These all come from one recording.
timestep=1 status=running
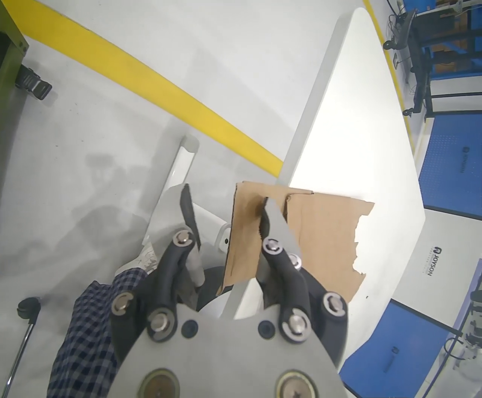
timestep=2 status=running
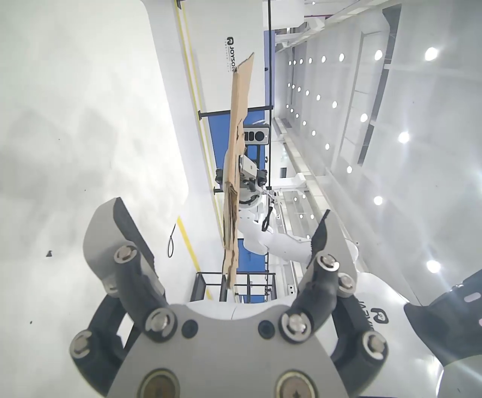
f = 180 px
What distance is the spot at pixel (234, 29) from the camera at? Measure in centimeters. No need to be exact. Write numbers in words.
Two hundred twenty-two centimetres.

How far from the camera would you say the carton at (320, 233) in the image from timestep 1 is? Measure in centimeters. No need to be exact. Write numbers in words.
Seventeen centimetres.

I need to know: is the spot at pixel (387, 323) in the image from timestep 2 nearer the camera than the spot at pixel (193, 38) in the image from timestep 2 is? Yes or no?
Yes.

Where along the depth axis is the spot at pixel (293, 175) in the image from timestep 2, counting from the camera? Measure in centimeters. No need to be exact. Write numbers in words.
Six hundred eighty-four centimetres.

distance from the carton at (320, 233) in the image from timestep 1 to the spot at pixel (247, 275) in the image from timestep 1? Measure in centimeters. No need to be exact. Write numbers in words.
Eight centimetres.

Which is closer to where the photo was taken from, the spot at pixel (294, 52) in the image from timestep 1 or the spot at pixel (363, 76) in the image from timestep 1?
The spot at pixel (363, 76) in the image from timestep 1.

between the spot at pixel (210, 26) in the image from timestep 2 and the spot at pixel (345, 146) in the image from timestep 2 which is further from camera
The spot at pixel (345, 146) in the image from timestep 2.

